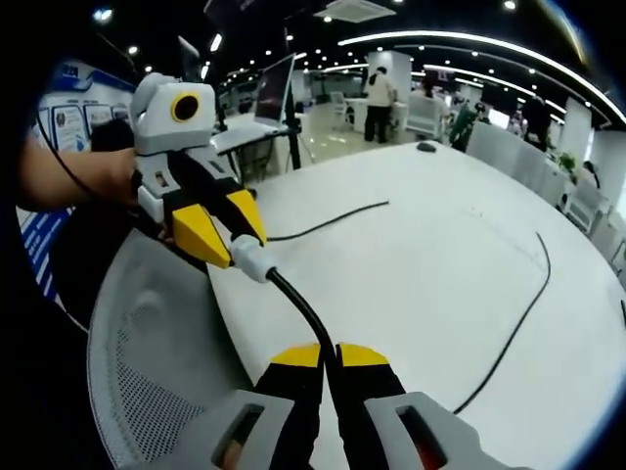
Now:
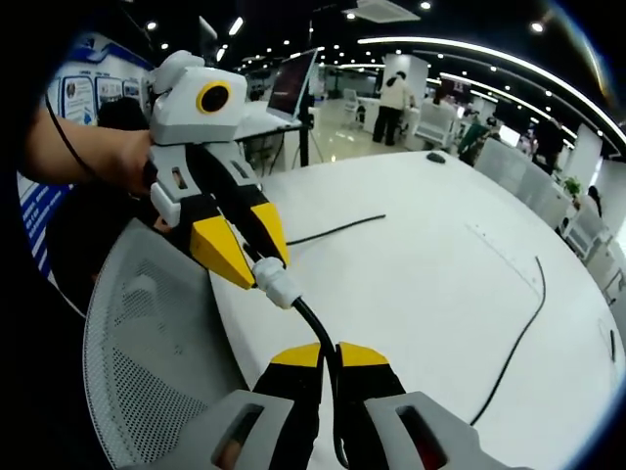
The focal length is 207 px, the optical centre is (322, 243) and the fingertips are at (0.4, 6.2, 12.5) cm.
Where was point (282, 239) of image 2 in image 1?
[258, 220]
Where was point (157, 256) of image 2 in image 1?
[158, 261]
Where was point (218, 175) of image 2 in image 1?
[197, 173]
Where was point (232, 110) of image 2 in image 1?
[204, 116]
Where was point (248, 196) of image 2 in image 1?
[225, 187]
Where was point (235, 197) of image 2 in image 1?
[212, 189]
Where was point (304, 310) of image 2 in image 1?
[286, 288]
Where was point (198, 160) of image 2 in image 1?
[178, 163]
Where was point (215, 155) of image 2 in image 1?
[194, 158]
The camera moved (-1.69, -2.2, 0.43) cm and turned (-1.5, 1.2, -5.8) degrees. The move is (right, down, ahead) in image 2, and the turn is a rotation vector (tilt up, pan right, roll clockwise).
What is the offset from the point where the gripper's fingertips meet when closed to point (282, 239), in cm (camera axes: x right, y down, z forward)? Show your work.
Match in image 1: (258, 220)
Lens distortion: small
Without the rotation = (258, 220) rotated by (1.5, -1.2, 5.8) degrees = (256, 208)
Shift in y = 208 - 239 = -31 px
Pixels from centre = 208 - 243 = -35 px
Depth = (focal length * move down - pixels from centre * move ahead) / shift = (207 * (-2.2) - (-35) * 0.43) / (-31) = (-455.4 - (-15.05)) / (-31) = -440.35 / (-31) = 14.2 cm
Right of the camera = (x - centre x) * depth / focal length = (282 - 322) * 14.2 / 207 = -2.7 cm
Down from the camera = (y - centre y) * depth / focal length = (239 - 243) * 14.2 / 207 = -0.3 cm
Offset = (right, down, depth) - fingertips = (-2.7, -0.3, 14.2) - (0.4, 6.2, 12.5) = (-3.1, -6.5, 1.7) cm
Between the fingers? no
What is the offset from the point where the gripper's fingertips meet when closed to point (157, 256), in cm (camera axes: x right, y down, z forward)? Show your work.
Match in image 1: (158, 261)
Lens distortion: too large to triangulate
Depth by eye: about 23.1 cm
Right of the camera: about -23.9 cm
Down from the camera: about 1.8 cm
Offset = (right, down, depth) - fingertips = (-23.9, 1.8, 23.1) - (0.4, 6.2, 12.5) = (-24.3, -4.4, 10.6) cm
Between the fingers? no
